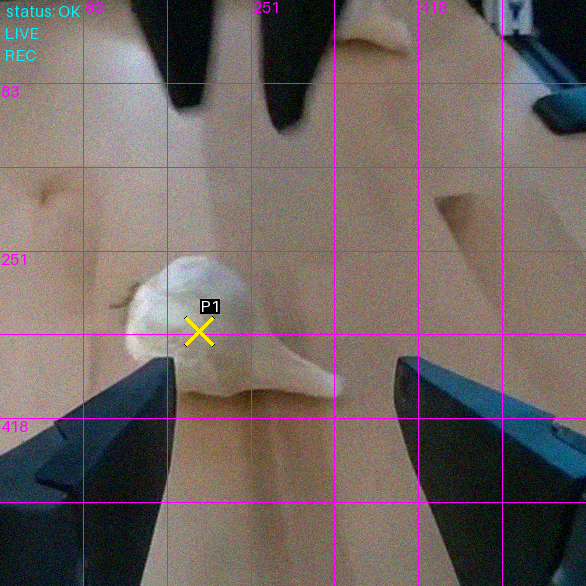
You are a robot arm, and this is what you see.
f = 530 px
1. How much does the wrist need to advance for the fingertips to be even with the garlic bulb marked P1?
About 3.7 cm
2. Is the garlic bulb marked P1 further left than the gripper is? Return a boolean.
True
